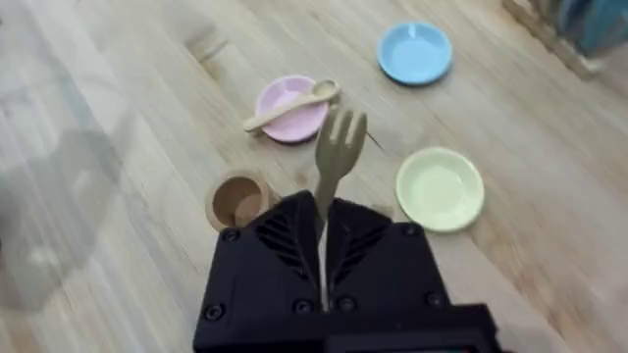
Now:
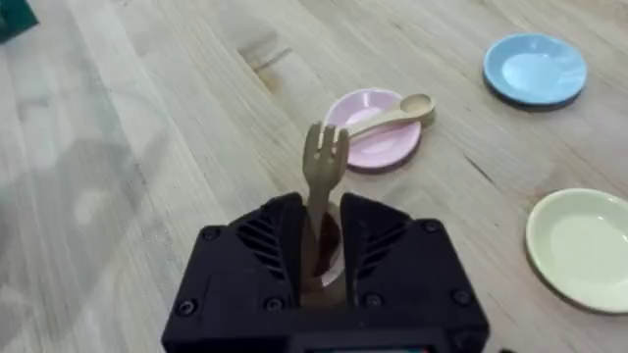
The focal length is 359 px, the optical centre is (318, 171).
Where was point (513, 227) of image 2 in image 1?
[390, 178]
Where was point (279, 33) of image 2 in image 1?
[217, 26]
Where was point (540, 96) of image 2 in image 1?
[417, 77]
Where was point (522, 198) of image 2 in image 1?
[399, 157]
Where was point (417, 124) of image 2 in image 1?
[325, 104]
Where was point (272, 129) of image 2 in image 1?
[217, 113]
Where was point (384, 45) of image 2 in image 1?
[304, 34]
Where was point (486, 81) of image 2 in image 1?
[379, 65]
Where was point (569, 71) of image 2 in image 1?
[440, 53]
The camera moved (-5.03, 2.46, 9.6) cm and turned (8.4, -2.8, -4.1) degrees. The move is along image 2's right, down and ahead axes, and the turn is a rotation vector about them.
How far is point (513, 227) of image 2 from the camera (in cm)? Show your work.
Match in image 1: (390, 178)
Lens distortion: small
Corrected for the turn = (390, 178) rotated by (-8.4, 2.8, 4.1) degrees = (407, 237)
Disparity in x = 407 − 513 = -106 px
Pixels from centre = 407 − 318 = 89 px
Depth = (focal length × move right − pixels from centre × move ahead) ÷ disparity = (359 × (-5.03) − 89 × 9.6) ÷ (-106) = (-1805.77 − 854.4) ÷ (-106) = -2660.17 ÷ (-106) = 25.1 cm
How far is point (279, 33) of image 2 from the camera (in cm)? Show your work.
Match in image 1: (217, 26)
Lens distortion: small
Corrected for the turn = (217, 26) rotated by (-8.4, 2.8, 4.1) degrees = (248, 80)
Disparity in y = 80 − 33 = 47 px
Pixels from centre = 80 − 171 = -91 px
Depth = (focal length × move down − pixels from centre × move ahead) ÷ disparity = (359 × 2.46 − (-91) × 9.6) ÷ 47 = (883.14 − (-873.6)) ÷ 47 = 1756.74 ÷ 47 = 37.4 cm
